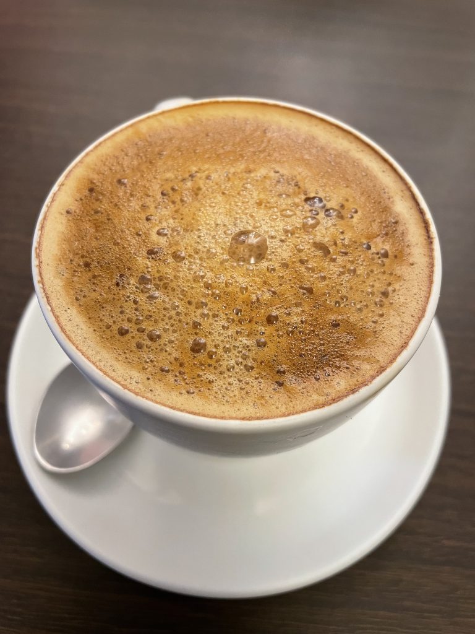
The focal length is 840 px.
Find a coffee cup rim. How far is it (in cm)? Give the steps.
Position in the image: (240, 423)
Edge pixels: (51, 324), (437, 296)
Size in pixels = √((437 - 51)² + (324 - 296)²) = 387 px
Actual size ≈ 9.5 cm
Distance from the camera = focal length × actual size / size in pixels = 840 × 9.5 / 387 = 20.6 cm
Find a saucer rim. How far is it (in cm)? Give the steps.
Position in the image: (246, 592)
Edge pixels: (28, 482), (423, 491)
Size in pixels = √((423 - 28)² + (491 - 482)²) = 395 px
Actual size ≈ 11.2 cm
Distance from the camera = focal length × actual size / size in pixels = 840 × 11.2 / 395 = 23.8 cm
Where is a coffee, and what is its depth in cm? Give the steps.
Position in the image: (237, 260)
Edge pixels: (37, 247), (430, 275)
Size in pixels = √((430 - 37)² + (275 - 247)²) = 394 px
Actual size ≈ 10.5 cm
Distance from the camera = focal length × actual size / size in pixels = 840 × 10.5 / 394 = 22.4 cm
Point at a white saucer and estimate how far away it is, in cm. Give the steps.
Position in the image: (239, 495)
Edge pixels: (33, 488), (425, 482)
Size in pixels = √((425 - 33)² + (488 - 482)²) = 392 px
Actual size ≈ 11.3 cm
Distance from the camera = focal length × actual size / size in pixels = 840 × 11.3 / 392 = 24.2 cm
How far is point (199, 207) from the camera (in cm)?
23.6
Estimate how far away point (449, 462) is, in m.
0.27
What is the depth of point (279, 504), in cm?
24.3
